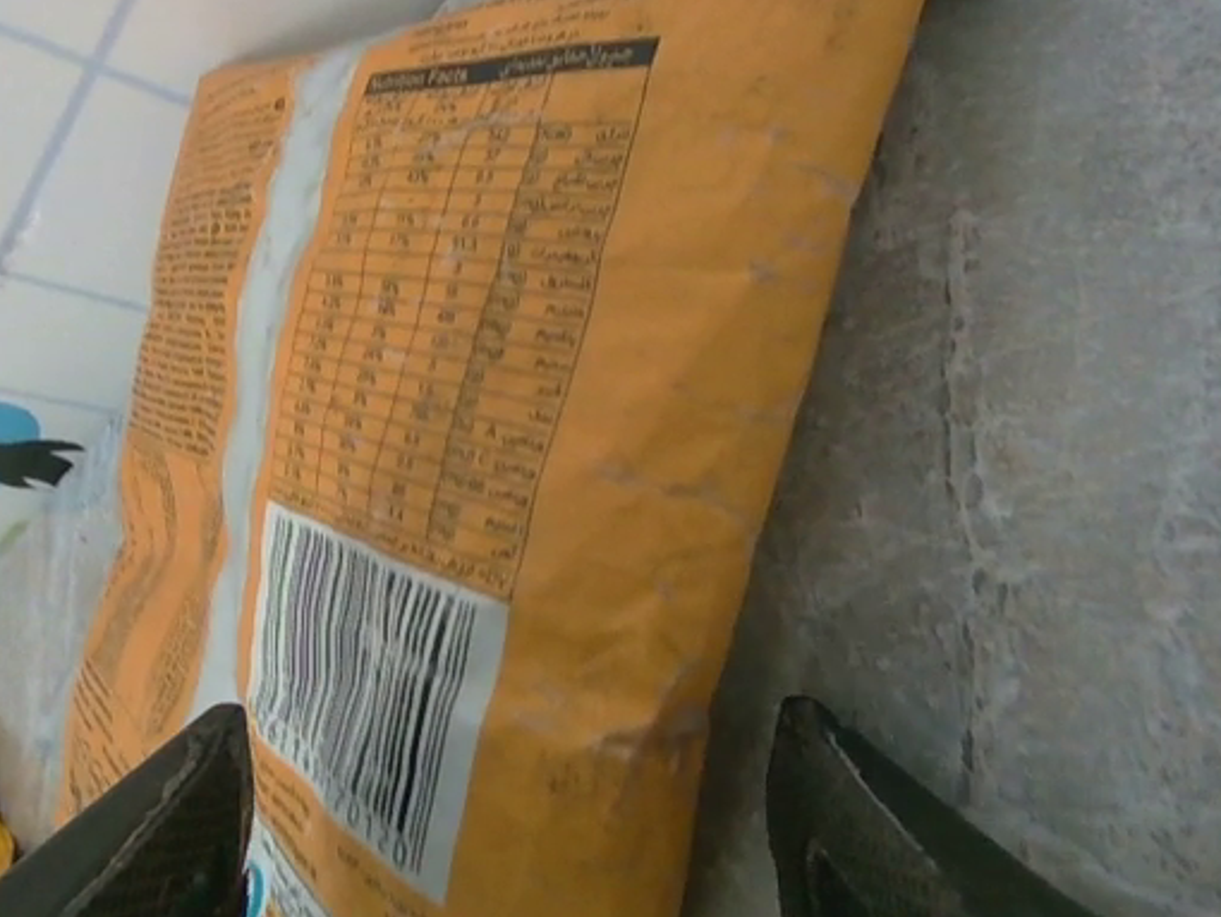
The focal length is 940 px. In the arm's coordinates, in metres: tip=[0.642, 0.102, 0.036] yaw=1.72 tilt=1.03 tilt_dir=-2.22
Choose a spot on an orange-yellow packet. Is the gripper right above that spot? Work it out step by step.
Orange-yellow packet: pixel (456, 451)
Going straight down, the gripper lands at: (515, 753)
Error right in the picture ≈ 0.002 m
Error up in the picture ≈ 0.030 m
Picture right, in the arm's axes = (cos(yaw), sin(yaw)) = (cos(1.72), sin(1.72)) = (-0.149, 0.989)
Picture up, in the arm's axes = (-sin(yaw), cos(yaw)) = (-0.989, -0.149)
Move = error right × picture right + error up × picture up = 0.002 × (-0.149, 0.989) + 0.030 × (-0.989, -0.149) = (-0.030, -0.002) m
Target = tip + move = (0.642, 0.102) + (-0.030, -0.002) = (0.612, 0.100) m
Length of the move = √((-0.030)² + (-0.002)²) = 0.030 m
Lined up (within 0.02 m)? 0.030 ≥ 0.02, so no
